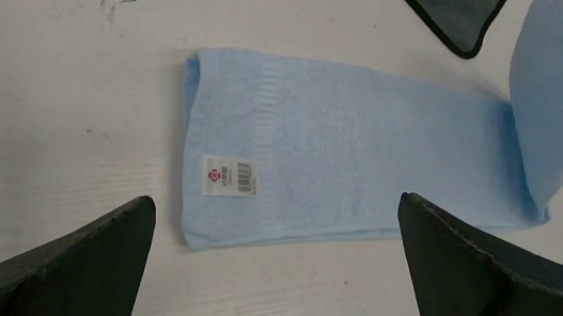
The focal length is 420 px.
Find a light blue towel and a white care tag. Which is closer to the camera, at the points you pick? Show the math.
Light blue towel: pixel (340, 138), depth ≈ 39.6 cm
White care tag: pixel (228, 175), depth ≈ 32.8 cm
Comparison: 32.8 < 39.6
Answer: white care tag
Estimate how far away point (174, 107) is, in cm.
32.0
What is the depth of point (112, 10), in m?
0.313
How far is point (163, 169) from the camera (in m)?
0.305
